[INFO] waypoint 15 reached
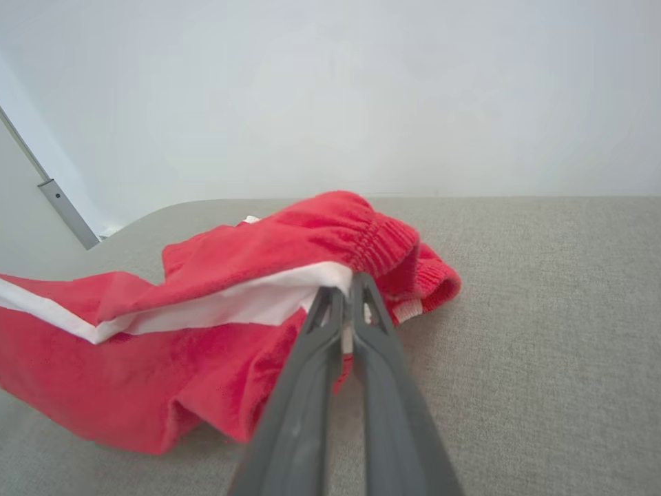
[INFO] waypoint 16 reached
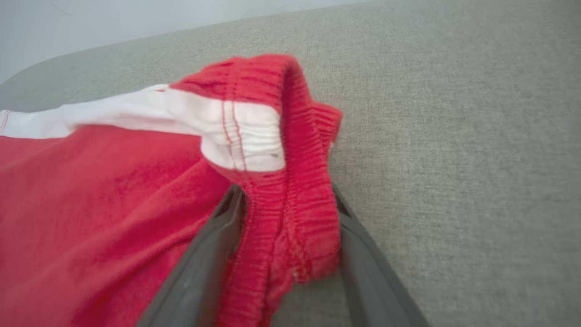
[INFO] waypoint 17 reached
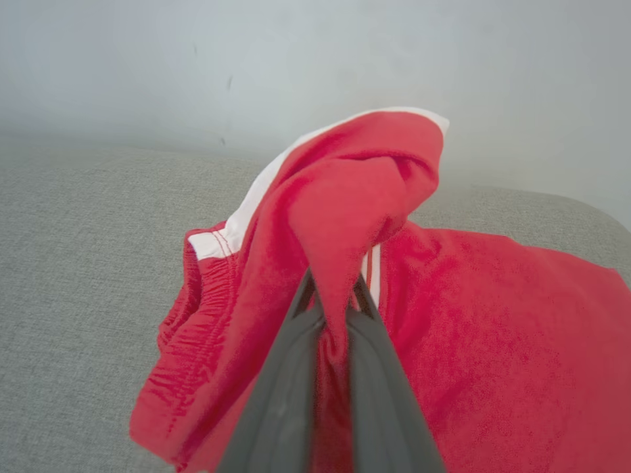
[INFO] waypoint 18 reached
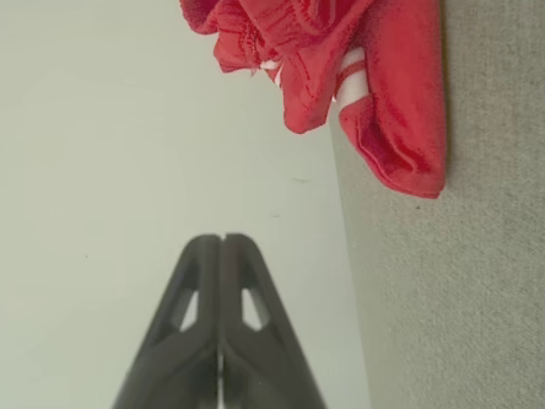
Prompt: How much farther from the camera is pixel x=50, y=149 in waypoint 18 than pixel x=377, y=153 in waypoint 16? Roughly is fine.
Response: 47 centimeters

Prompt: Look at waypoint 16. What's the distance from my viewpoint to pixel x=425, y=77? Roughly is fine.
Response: about 12 centimeters

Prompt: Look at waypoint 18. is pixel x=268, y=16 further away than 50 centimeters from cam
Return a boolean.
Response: false

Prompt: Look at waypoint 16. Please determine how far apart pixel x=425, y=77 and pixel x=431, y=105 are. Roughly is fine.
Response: about 2 centimeters

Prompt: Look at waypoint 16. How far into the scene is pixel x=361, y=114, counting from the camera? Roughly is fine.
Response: about 11 centimeters

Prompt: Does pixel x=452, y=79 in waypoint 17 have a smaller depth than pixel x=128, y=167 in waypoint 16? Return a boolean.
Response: false

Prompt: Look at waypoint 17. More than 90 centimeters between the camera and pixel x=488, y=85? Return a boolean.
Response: false

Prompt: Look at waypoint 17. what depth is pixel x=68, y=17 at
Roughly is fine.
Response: about 36 centimeters

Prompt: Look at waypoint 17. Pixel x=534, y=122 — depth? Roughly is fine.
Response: about 42 centimeters

